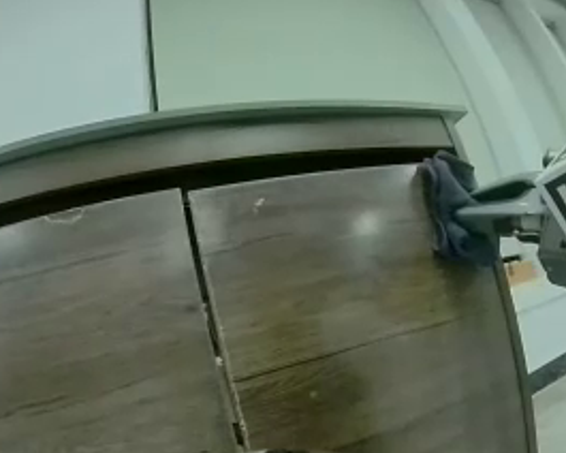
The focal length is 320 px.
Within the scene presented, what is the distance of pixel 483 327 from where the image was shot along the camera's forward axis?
356 mm

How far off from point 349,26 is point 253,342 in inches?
66.49

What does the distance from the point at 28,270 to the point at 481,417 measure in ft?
1.797

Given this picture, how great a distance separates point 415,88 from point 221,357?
158.3 centimetres

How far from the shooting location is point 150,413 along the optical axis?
255 millimetres

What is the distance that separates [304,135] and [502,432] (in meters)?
0.459

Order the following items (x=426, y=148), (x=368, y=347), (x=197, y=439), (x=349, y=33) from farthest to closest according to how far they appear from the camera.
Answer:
(x=349, y=33) → (x=426, y=148) → (x=368, y=347) → (x=197, y=439)

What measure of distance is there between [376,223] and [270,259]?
0.441ft

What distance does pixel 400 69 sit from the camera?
4.892 ft

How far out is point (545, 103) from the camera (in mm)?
1764

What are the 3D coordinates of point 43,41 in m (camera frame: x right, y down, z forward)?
(-0.865, -0.729, 0.989)

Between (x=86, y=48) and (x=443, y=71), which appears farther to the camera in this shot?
(x=443, y=71)

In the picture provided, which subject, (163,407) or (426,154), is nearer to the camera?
(163,407)

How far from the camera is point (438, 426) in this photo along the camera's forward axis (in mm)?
303

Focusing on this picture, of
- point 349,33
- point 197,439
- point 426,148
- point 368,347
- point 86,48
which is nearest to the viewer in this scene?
point 197,439

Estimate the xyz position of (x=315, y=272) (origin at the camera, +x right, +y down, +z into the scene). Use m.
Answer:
(0.034, 0.048, 0.335)

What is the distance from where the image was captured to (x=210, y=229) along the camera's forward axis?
32.7 centimetres

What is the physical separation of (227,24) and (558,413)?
1.953m

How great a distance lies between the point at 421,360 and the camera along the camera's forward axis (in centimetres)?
32.6

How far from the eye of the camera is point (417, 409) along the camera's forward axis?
12.02 inches

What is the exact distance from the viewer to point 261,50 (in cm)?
134.5

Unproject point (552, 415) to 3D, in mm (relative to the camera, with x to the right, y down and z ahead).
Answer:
(867, 551, 721)

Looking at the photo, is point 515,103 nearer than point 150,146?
No
